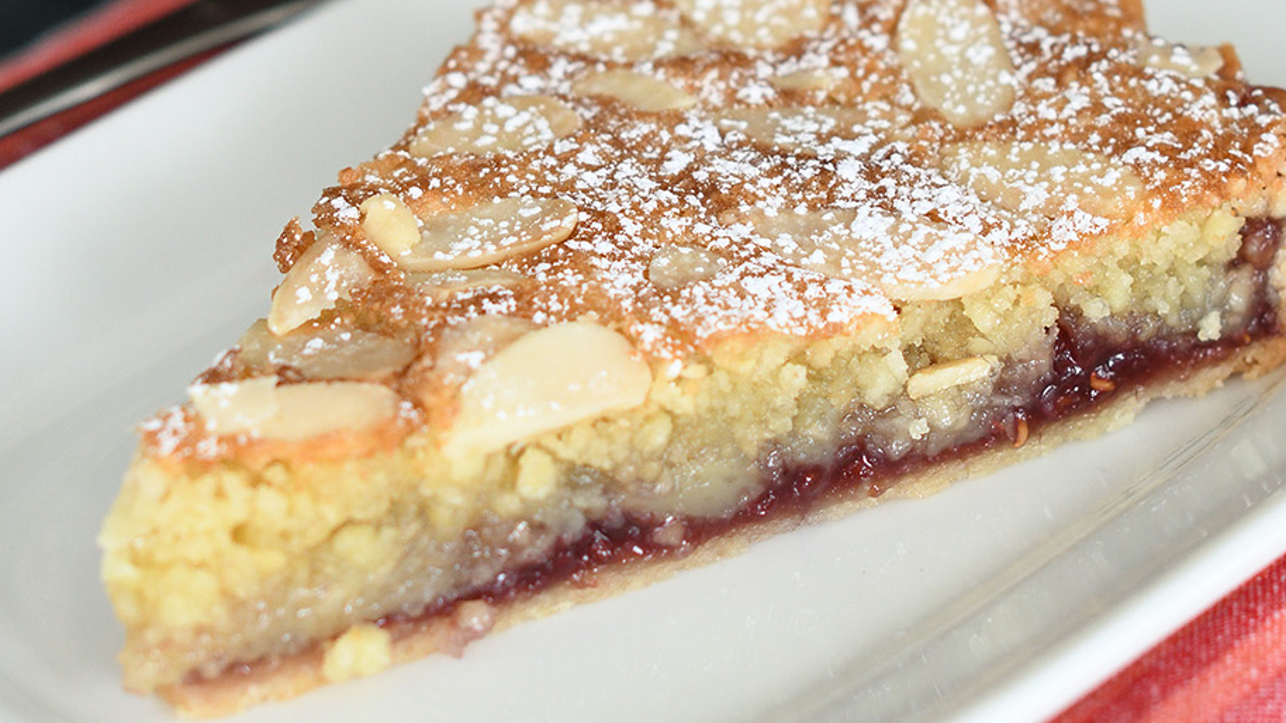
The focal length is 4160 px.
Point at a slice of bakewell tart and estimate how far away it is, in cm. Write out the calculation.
Position in the image: (699, 279)
Endpoints: (103, 542), (1227, 56)
Size in pixels = √((1227 − 103)² + (542 − 56)²) = 1225 px
Physical size ≈ 11.1 cm
Distance from the camera = focal length × physical size ÷ size in pixels = 4160 × 11.1 ÷ 1225 = 37.7 cm
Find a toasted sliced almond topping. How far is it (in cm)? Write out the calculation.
Position in the image: (293, 408)
Endpoints: (192, 405), (394, 411)
Size in pixels = √((394 − 192)² + (411 − 405)²) = 202 px
Physical size ≈ 1.7 cm
Distance from the camera = focal length × physical size ÷ size in pixels = 4160 × 1.7 ÷ 202 = 35.0 cm
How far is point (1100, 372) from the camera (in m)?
0.385
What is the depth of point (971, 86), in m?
0.394
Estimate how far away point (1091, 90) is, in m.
0.393
